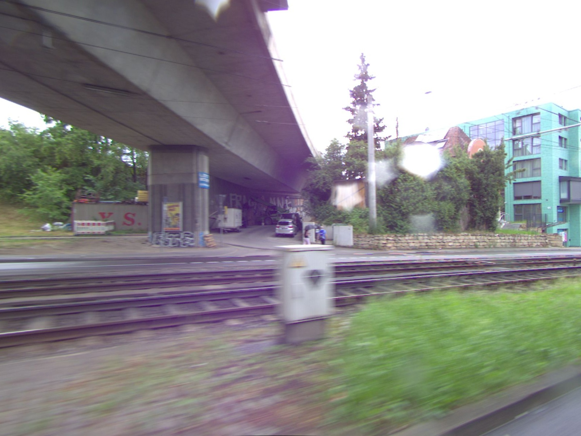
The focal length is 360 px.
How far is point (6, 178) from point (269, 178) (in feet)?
95.4

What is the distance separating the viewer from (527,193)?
50.2 metres

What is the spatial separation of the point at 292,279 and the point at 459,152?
121 feet

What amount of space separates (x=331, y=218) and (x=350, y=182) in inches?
153

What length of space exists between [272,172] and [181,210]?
1769cm

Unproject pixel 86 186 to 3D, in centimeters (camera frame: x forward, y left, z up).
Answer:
(3605, 2089, 304)

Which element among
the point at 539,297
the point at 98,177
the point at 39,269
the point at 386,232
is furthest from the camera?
the point at 98,177

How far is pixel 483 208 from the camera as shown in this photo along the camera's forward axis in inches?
1356

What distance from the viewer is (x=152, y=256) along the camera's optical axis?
1685cm

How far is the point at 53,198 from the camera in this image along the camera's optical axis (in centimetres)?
3308

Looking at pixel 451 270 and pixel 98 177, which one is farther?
pixel 98 177

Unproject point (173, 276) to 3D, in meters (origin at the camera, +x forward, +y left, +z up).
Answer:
(9.85, 3.25, -1.57)

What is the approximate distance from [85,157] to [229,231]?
20080 mm

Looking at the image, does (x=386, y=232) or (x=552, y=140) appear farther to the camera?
(x=552, y=140)

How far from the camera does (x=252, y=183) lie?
51.2 m

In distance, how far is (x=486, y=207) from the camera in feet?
114

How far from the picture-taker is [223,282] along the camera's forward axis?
9.02 metres

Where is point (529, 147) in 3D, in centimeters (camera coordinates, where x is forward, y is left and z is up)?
(4922, -3212, 909)

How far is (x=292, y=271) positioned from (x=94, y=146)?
43584 millimetres

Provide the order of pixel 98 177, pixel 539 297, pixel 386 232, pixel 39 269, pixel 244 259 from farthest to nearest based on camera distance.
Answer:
1. pixel 98 177
2. pixel 386 232
3. pixel 244 259
4. pixel 39 269
5. pixel 539 297

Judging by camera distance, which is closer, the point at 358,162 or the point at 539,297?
the point at 539,297

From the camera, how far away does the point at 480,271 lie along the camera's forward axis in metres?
11.4

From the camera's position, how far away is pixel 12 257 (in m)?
14.5
